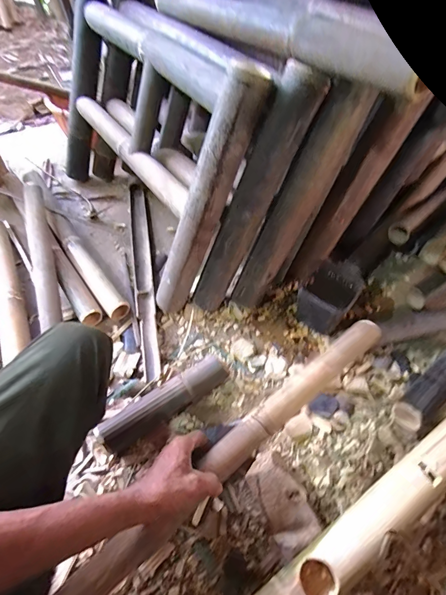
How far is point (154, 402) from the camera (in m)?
0.612
